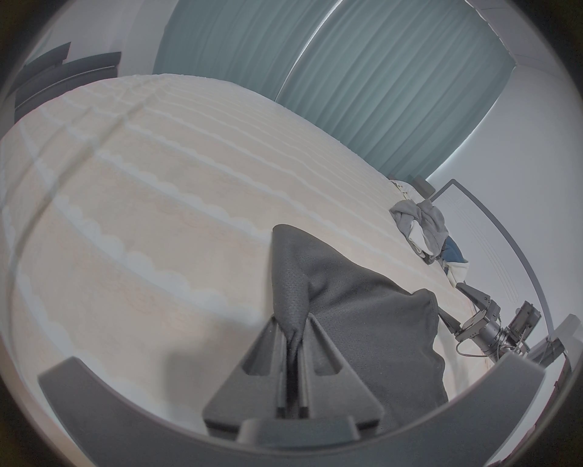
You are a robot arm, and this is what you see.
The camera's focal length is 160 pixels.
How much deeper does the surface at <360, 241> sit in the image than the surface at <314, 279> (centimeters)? The surface at <360, 241> sits 11.8 cm further back.
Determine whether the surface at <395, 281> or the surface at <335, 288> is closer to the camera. The surface at <335, 288> is nearer the lens.
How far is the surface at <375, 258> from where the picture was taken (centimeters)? It's 24.2 cm away.
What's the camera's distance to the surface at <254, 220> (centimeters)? Close to 16.1 cm.
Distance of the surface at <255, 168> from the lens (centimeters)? 22.3 cm from the camera.
